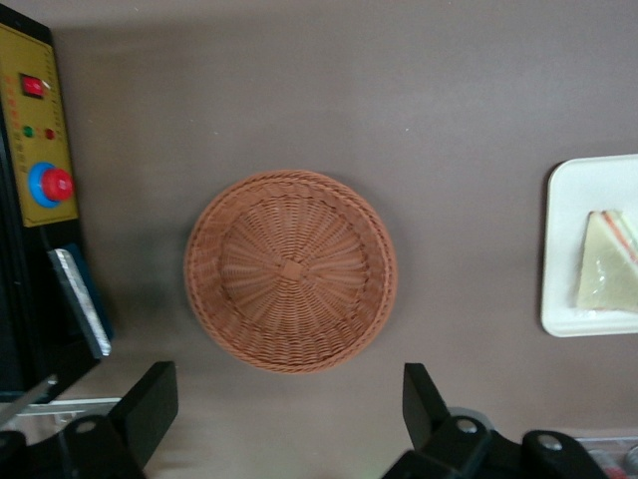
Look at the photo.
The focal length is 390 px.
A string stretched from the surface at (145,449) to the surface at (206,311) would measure 444 millimetres.
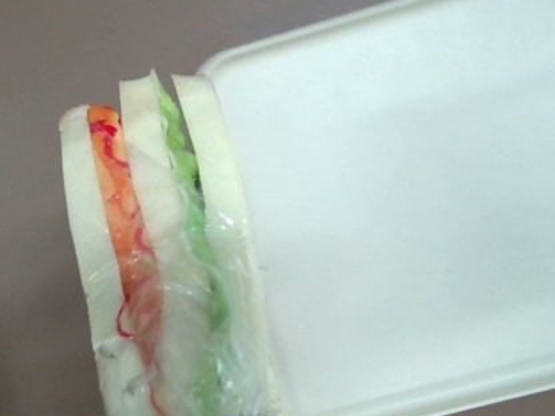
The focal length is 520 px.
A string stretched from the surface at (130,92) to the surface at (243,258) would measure 64 millimetres.
